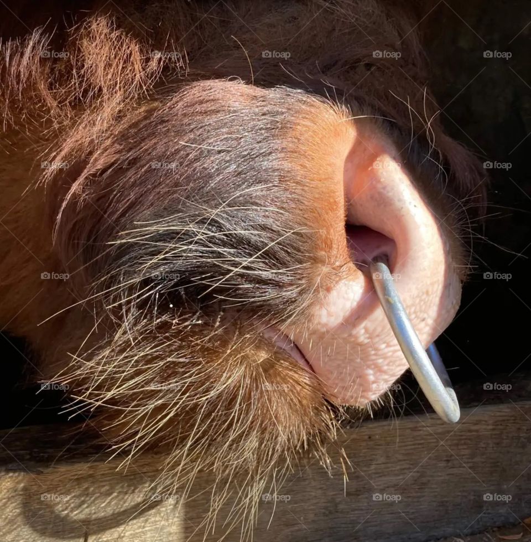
From where this photo was taken, how far away is the curved metal rod? Round it. Reply in plain English.
I'd estimate 13 in.
From where this photo was taken, how far away is the spot at [338, 315]? Round it. Reply in plain English.
I'd estimate 14 in.
From where this photo was taken, how far away is the spot at [283, 295]? Round it. Reply in plain English.
I'd estimate 13 in.
From where this photo was taken, how far away is the spot at [246, 416]? Round it. Reply in plain English.
I'd estimate 14 in.
From where this photo was taken, how far away is the spot at [304, 383]? Round it. Reply in plain English.
I'd estimate 14 in.
Estimate how far the curved metal rod seen at [414, 347] lies from the spot at [246, 416] in the physical scene. Round it. Reply in plain English.
About 3 in apart.
distance from the spot at [283, 295] to the spot at [338, 315]? Round it. Reply in plain English.
Estimated: 1 in.
